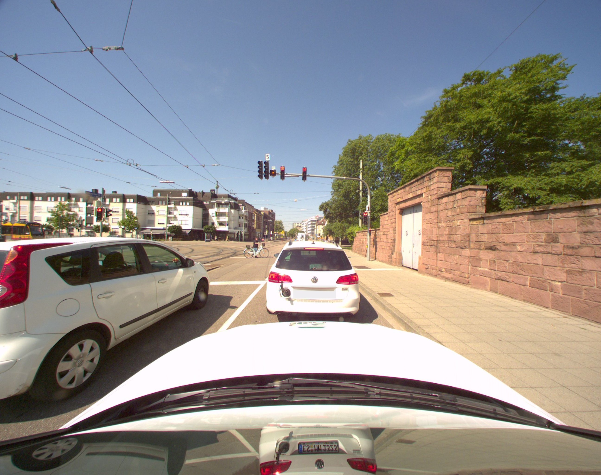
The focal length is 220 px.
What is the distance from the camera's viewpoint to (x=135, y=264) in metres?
3.25

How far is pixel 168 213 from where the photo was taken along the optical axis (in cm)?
6524

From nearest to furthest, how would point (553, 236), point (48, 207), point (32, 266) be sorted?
point (32, 266)
point (553, 236)
point (48, 207)

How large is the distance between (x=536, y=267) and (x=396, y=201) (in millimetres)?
7350

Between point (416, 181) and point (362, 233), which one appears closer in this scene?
point (416, 181)

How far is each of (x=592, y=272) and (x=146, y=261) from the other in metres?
7.05

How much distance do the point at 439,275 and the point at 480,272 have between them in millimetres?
1797

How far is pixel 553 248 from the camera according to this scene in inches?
167

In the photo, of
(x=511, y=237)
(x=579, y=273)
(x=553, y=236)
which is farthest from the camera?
(x=511, y=237)

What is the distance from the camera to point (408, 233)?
1072 centimetres

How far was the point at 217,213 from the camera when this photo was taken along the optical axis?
71.0 m

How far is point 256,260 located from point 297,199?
2892 cm

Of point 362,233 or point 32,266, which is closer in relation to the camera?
point 32,266

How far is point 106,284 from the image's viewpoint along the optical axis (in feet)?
8.50

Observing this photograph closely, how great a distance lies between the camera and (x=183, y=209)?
6515 centimetres

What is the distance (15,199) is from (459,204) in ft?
332

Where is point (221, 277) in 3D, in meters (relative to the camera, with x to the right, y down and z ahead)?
(-3.12, 1.54, 8.47)

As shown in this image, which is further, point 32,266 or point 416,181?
point 416,181

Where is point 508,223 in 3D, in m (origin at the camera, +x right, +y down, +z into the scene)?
(4.69, -0.29, 5.17)

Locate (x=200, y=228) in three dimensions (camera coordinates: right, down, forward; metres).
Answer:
(-32.59, -2.45, 70.45)

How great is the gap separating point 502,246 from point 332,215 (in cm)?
2502

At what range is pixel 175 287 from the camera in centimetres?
383

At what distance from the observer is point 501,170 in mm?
12184
